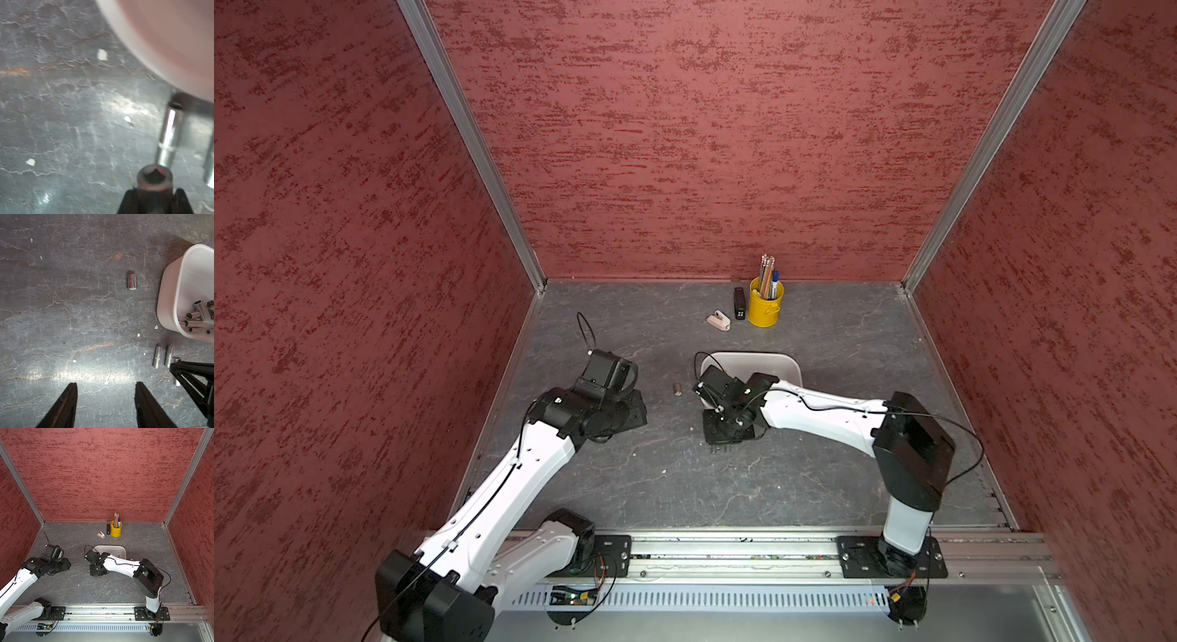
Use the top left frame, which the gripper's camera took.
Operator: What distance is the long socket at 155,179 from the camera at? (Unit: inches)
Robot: 3.4 inches
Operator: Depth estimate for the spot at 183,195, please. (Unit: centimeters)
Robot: 8.8 centimeters
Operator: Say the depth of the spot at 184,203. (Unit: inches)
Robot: 3.2 inches
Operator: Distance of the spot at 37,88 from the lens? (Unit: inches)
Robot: 6.8 inches
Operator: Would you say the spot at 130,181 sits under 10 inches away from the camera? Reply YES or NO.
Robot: YES
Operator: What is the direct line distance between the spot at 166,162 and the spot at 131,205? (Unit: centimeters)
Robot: 5.7 centimeters
